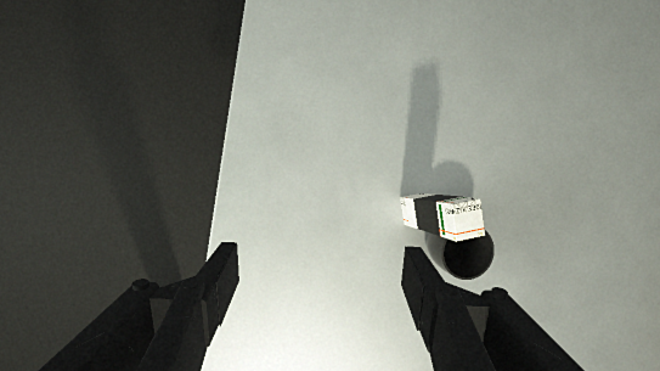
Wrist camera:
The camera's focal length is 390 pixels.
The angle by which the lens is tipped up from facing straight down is 9 degrees.
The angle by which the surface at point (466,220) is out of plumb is 90 degrees.
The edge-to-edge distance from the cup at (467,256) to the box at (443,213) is 0.005 m.
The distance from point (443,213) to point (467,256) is 0.110 m.
